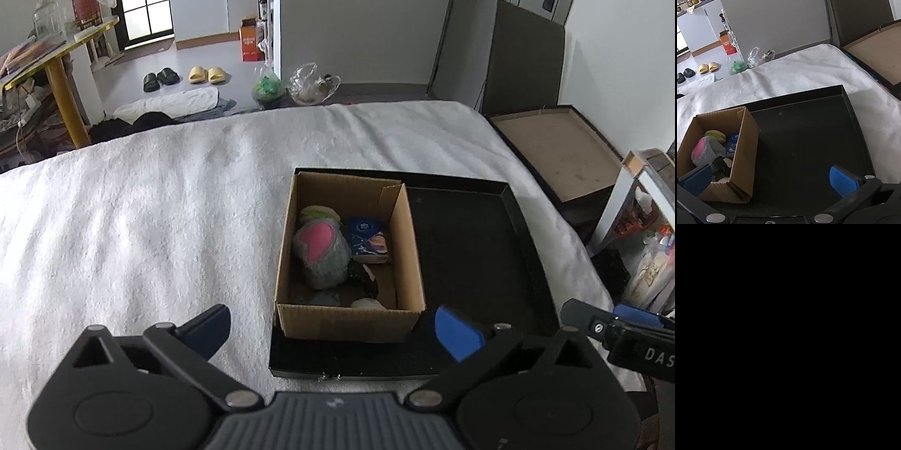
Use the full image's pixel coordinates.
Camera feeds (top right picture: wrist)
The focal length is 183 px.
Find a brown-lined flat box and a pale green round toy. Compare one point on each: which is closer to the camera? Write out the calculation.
Brown-lined flat box: pixel (888, 52), depth: about 56.5 cm
Pale green round toy: pixel (715, 135), depth: about 44.3 cm
Compare the depths: 44.3 < 56.5
Closer to the camera: pale green round toy
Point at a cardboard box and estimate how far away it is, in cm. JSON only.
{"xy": [744, 153], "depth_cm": 34.8}
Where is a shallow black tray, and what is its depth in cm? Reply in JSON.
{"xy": [809, 136], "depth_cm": 42.1}
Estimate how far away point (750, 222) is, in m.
0.055
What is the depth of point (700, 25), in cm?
226.7
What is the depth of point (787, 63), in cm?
69.8
